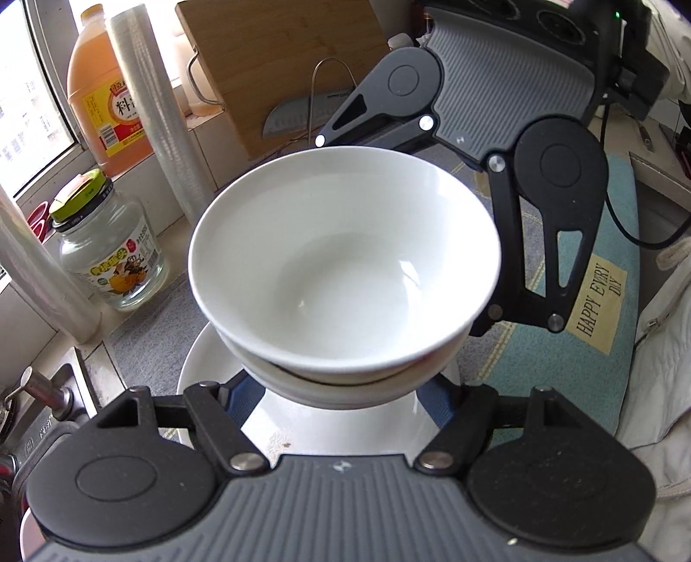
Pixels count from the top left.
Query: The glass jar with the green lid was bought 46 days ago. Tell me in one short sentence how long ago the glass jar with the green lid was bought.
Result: The glass jar was bought 46 days ago.
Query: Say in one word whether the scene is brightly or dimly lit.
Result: Brightly
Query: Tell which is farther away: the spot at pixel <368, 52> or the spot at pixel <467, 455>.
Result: The spot at pixel <368, 52>.
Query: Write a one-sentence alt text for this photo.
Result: Two black grippers are at work around white bowls above a plate on a kitchen counter by a window.
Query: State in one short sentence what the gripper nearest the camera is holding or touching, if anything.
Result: It is holding a small stack of white bowls.
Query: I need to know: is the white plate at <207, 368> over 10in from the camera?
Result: No.
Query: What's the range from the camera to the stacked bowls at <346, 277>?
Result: 5.9in.
